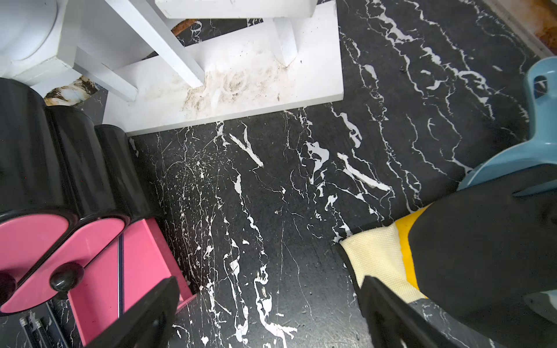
- Tell me whether the yellow-and-cream cloth near 380,256 sits left of the fingers.
- No
- I need the approach-axis distance from the fingertips to the yellow-and-cream cloth near 380,256. Answer in cm.
- 9.3 centimetres
